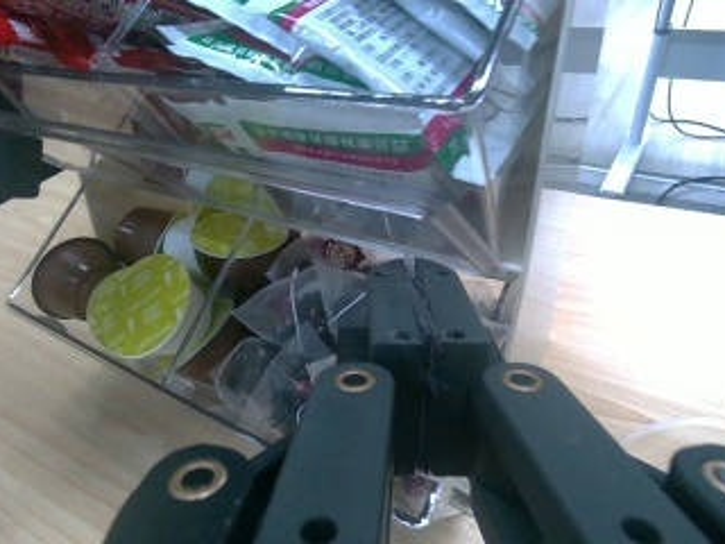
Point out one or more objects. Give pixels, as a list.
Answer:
- clear drawer (100, 329)

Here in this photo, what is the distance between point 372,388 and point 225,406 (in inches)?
7.26

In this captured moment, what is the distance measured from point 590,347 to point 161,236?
0.876ft

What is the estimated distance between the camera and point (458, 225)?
15.3cm

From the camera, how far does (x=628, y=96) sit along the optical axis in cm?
204.4

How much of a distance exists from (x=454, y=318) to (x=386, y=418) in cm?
2.9

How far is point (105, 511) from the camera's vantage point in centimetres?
25.5

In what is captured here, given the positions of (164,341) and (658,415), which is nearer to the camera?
(164,341)

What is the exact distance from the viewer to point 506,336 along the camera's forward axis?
0.590 feet

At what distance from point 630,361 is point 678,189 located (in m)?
1.517

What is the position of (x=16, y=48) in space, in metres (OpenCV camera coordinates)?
(-0.113, -0.073, 0.161)

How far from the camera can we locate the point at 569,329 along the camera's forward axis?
0.311m

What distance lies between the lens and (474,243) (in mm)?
161

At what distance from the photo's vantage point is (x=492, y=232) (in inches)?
6.13

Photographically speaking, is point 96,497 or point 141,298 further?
point 96,497

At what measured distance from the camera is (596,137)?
1.813m

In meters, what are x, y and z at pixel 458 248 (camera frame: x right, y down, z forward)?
(0.032, -0.008, 0.166)

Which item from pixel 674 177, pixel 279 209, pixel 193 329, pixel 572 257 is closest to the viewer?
pixel 279 209
